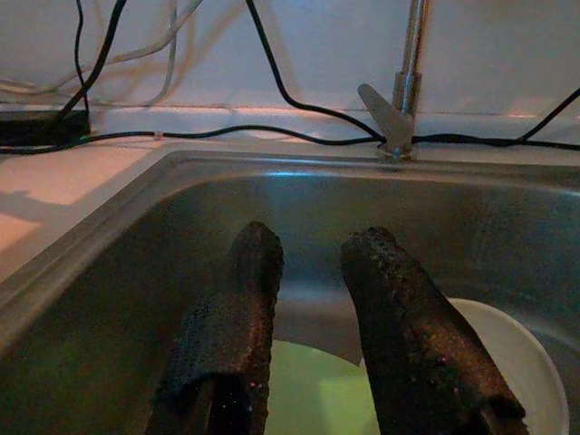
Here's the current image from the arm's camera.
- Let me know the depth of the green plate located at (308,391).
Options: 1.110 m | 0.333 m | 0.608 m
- 0.333 m
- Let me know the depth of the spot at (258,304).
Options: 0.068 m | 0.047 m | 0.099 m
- 0.068 m
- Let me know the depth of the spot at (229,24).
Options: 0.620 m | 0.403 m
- 0.403 m
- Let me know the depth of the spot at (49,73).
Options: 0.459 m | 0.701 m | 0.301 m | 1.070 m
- 0.459 m
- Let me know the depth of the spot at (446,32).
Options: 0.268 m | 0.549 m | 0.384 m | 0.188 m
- 0.384 m
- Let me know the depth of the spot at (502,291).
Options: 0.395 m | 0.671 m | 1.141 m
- 0.395 m
